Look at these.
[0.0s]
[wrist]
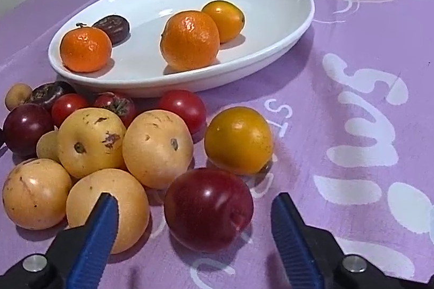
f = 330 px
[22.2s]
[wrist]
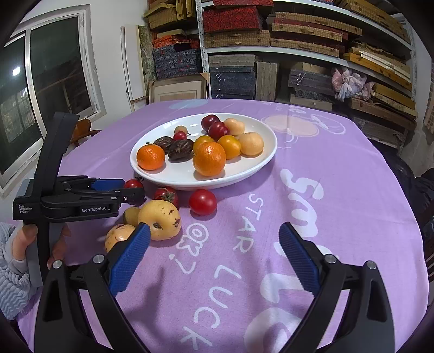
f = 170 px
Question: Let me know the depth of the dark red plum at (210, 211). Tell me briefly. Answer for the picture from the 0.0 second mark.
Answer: The dark red plum at (210, 211) appears at a camera distance of 0.131 meters.

